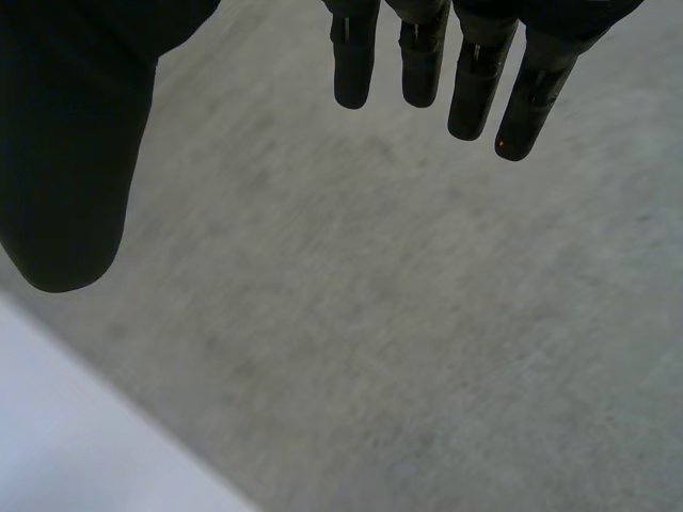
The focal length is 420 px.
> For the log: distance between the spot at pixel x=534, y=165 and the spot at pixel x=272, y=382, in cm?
approx. 56.3 centimeters
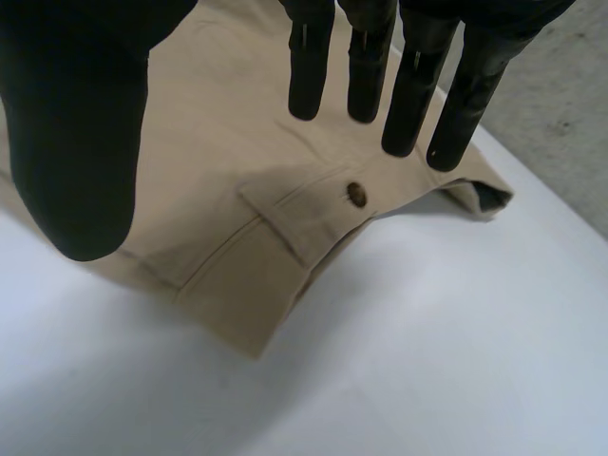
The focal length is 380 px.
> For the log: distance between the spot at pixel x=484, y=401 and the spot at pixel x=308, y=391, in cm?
approx. 14.7 centimeters
